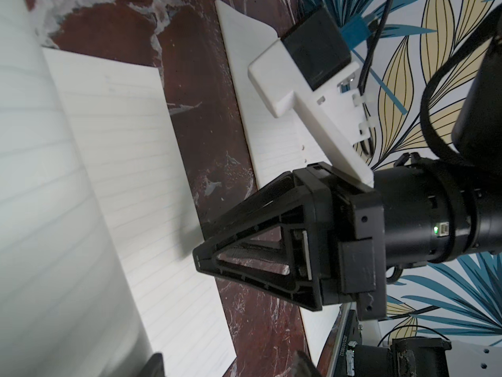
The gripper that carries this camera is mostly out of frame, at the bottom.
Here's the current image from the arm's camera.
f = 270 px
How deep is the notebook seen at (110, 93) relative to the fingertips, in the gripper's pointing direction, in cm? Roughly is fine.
~11 centimetres
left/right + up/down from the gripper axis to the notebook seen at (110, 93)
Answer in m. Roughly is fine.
left: 0.07 metres, up: 0.07 metres
